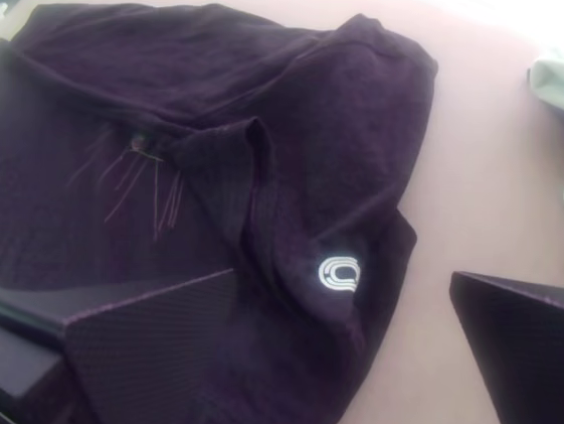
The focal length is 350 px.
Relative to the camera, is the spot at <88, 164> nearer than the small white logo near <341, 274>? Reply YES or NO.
NO.
